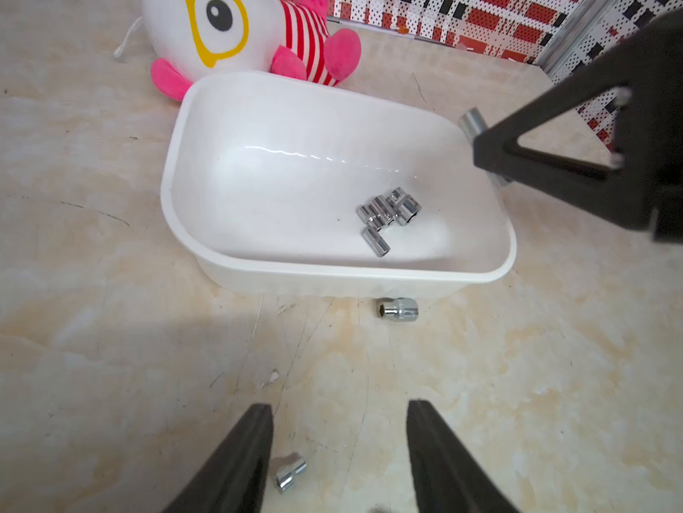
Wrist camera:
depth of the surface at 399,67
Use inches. roughly 17.1 in
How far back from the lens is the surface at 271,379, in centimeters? roughly 19.0 cm
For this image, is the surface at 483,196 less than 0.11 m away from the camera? no
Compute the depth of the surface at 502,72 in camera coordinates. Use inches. roughly 21.3 in
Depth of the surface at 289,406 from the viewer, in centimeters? roughly 18.6 cm
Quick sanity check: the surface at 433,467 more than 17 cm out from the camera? no
